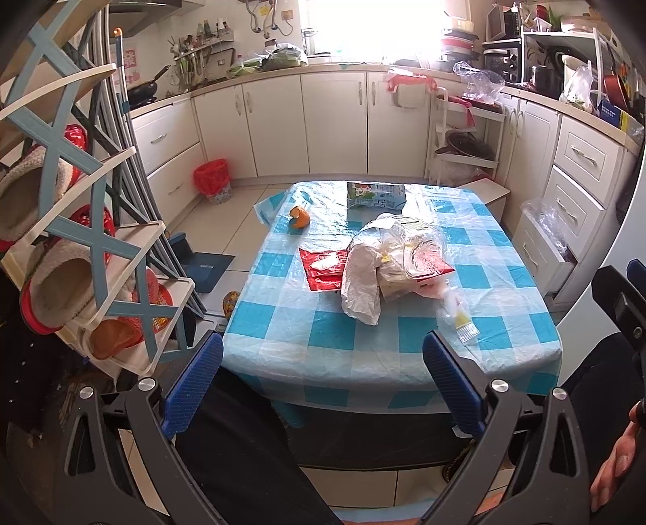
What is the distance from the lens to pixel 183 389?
0.070 metres

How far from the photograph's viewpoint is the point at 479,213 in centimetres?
49.2

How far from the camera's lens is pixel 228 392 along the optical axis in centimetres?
26.5

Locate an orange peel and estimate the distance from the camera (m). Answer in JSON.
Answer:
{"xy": [300, 217], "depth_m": 0.468}

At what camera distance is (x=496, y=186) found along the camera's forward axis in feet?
3.190

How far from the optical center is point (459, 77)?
0.930m

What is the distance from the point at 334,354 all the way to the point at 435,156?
1329 mm

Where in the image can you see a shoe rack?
(93, 242)

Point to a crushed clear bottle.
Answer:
(416, 246)

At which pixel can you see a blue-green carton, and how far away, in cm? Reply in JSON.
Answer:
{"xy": [376, 195], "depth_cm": 48.7}

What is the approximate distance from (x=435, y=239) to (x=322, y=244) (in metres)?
0.212

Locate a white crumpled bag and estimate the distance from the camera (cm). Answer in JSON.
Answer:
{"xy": [361, 282], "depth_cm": 31.3}

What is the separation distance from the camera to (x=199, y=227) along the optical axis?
1330 millimetres

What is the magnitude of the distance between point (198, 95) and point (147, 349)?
5.192ft

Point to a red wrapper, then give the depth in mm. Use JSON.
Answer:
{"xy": [323, 268], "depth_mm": 315}

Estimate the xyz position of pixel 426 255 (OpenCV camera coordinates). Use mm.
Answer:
(130, -9, 288)

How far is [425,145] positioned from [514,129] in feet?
1.889

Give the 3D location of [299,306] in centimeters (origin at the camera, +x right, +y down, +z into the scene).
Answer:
(-3.0, 6.0, 34.1)

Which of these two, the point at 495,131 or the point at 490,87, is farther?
the point at 495,131

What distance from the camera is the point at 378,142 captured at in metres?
1.330

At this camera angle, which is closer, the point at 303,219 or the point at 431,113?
the point at 303,219

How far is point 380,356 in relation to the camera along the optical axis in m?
0.274
